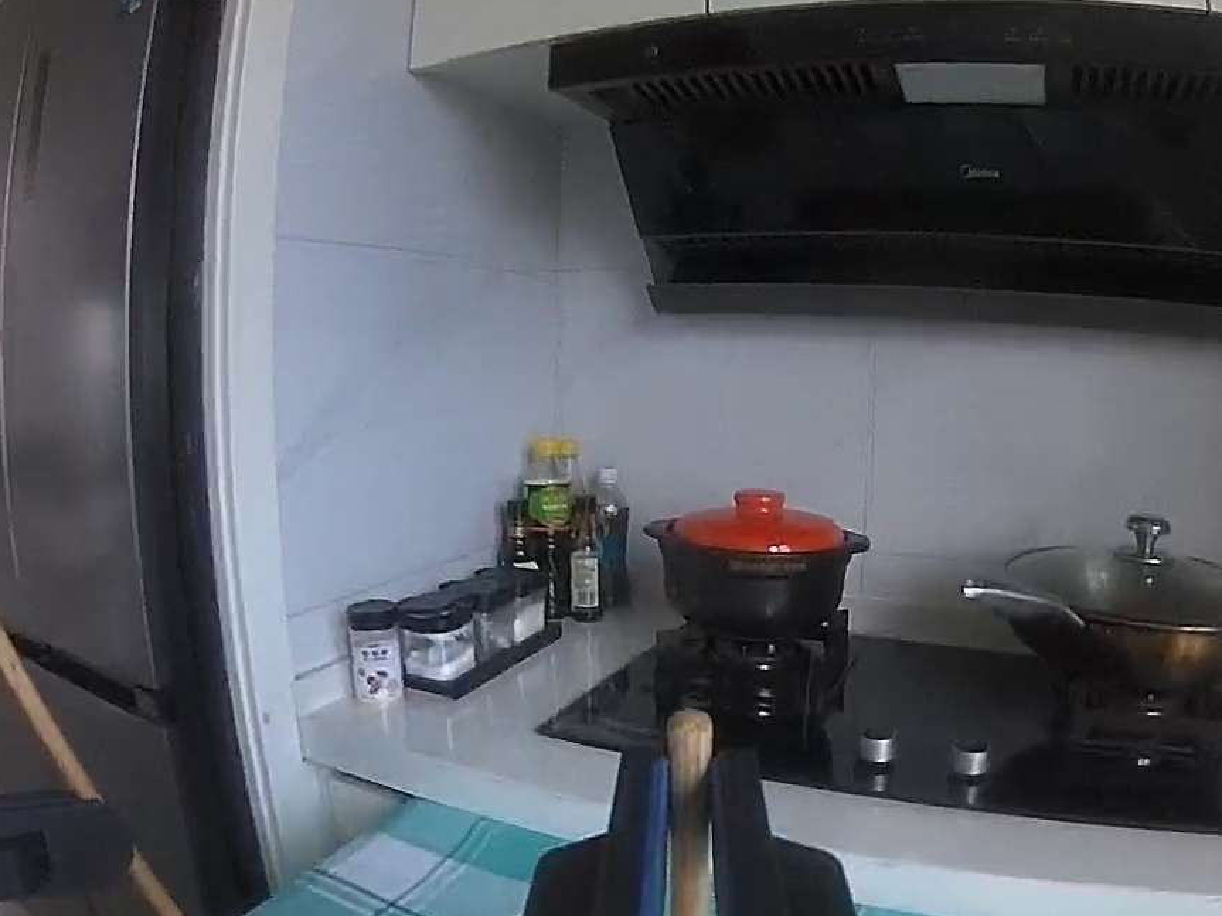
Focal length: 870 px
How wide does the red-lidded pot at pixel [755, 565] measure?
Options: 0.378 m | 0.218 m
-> 0.218 m
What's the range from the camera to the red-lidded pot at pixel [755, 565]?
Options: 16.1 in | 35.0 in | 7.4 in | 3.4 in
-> 35.0 in
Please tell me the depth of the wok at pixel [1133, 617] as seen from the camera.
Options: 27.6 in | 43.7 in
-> 27.6 in
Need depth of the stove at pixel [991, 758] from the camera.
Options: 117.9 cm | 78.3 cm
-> 78.3 cm
